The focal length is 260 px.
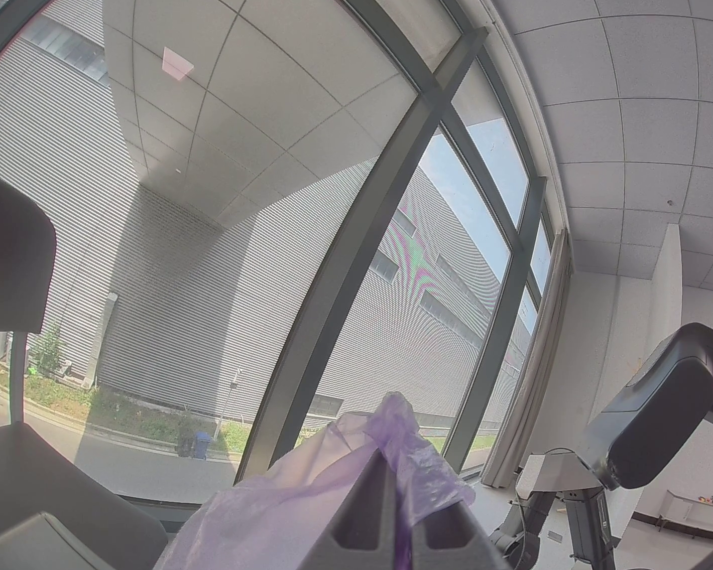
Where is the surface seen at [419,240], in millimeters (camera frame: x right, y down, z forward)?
(294, -217, 1215)

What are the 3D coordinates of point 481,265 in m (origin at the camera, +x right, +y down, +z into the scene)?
(0.831, -0.145, 1.614)

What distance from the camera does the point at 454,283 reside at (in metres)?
1.43

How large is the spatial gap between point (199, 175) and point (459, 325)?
147.2 centimetres

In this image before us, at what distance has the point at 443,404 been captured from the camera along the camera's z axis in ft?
4.90

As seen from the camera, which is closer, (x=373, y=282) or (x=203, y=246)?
(x=203, y=246)

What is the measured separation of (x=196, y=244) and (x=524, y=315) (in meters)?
2.66

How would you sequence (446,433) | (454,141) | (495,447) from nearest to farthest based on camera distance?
(454,141) → (446,433) → (495,447)

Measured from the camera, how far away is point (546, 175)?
6.656 ft

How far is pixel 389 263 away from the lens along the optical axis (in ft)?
3.65

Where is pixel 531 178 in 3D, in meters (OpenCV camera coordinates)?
(1.642, -1.081, 2.087)

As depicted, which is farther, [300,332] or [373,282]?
[373,282]

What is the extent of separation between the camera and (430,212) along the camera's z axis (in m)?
1.25

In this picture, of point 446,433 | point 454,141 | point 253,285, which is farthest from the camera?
point 446,433

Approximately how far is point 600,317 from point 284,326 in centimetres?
378.6

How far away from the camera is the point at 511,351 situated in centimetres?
207.4

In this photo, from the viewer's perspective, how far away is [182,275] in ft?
2.16

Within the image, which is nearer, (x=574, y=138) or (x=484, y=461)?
(x=574, y=138)

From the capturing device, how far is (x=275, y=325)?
33.02 inches

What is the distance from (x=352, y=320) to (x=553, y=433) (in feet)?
10.44

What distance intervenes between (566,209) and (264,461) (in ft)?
10.52

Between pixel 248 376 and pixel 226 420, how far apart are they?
0.552 feet

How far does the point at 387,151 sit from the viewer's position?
989 millimetres
